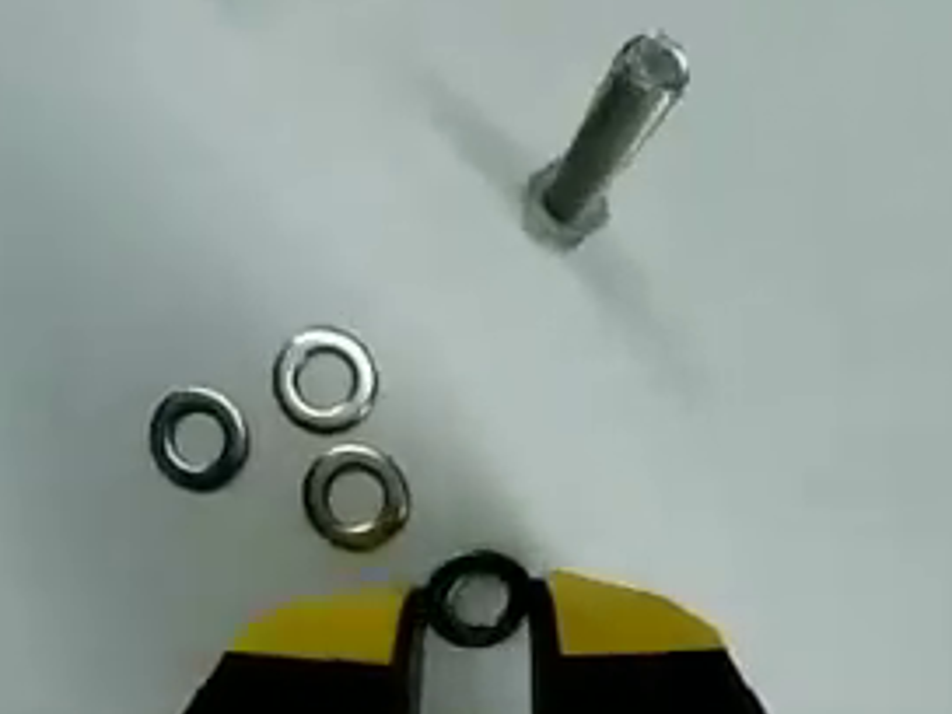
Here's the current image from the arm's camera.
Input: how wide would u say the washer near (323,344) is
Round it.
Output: I'd put it at 2 centimeters.
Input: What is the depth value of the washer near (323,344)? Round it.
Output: 14 centimeters, roughly.
